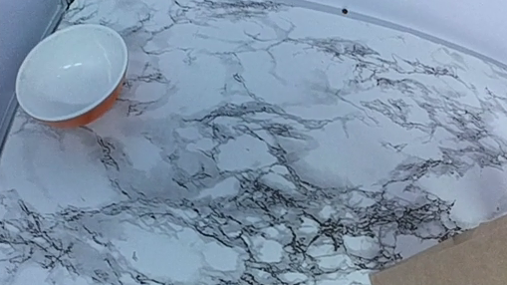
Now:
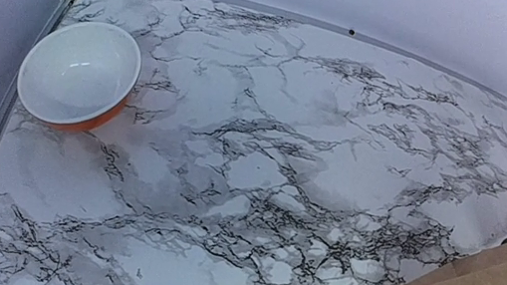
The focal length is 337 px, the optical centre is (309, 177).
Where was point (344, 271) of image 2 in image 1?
[336, 248]
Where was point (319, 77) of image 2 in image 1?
[309, 57]
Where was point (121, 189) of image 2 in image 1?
[116, 178]
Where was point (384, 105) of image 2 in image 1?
[378, 80]
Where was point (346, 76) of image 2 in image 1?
[337, 54]
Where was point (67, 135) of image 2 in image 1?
[66, 131]
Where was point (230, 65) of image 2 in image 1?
[219, 52]
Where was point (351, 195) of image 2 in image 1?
[343, 172]
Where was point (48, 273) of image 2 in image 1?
[52, 260]
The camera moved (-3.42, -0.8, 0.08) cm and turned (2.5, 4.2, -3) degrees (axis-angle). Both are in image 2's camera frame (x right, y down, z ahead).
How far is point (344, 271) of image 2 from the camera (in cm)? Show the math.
In image 1: (336, 248)
Lens distortion: small
With the camera's turn undone = (336, 248) rotated by (-2.5, -4.2, 3) degrees = (307, 264)
Parallax in x = 307 − 344 = -37 px
Pixels from centre = 307 − 309 = -2 px
Depth = (focal length × move right − pixels from centre × move ahead) / parallax = (337 × (-3.42) − (-2) × 0.08) / (-37) = (-1152.54 − (-0.16)) / (-37) = -1152.38 / (-37) = 31.1 cm
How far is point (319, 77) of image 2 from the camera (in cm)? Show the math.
In image 1: (309, 57)
Lens distortion: small
With the camera's turn undone = (309, 57) rotated by (-2.5, -4.2, 3) degrees = (290, 73)
Parallax in x = 290 − 319 = -29 px
Pixels from centre = 290 − 309 = -19 px
Depth = (focal length × move right − pixels from centre × move ahead) / parallax = (337 × (-3.42) − (-19) × 0.08) / (-29) = (-1152.54 − (-1.52)) / (-29) = -1151.02 / (-29) = 39.7 cm
